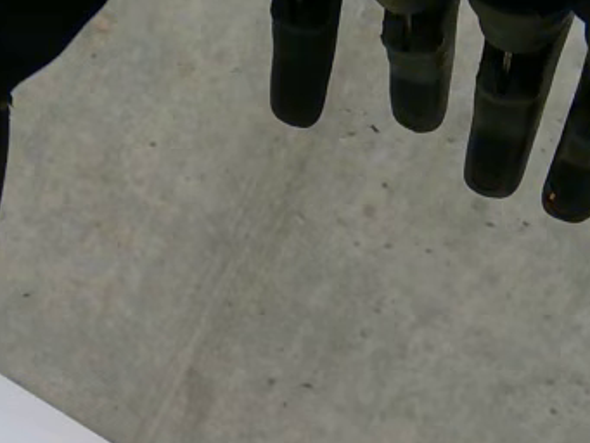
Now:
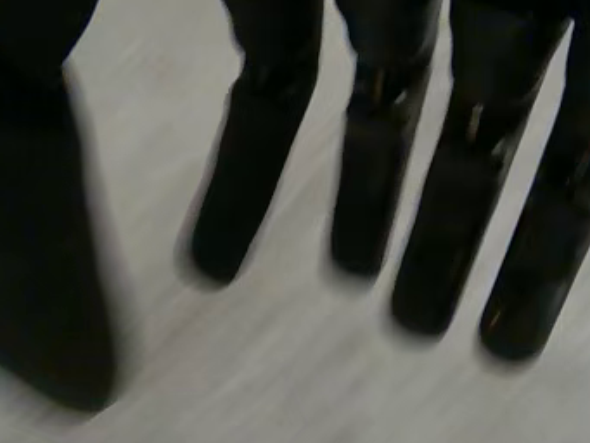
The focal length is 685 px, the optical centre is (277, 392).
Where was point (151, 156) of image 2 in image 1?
[225, 11]
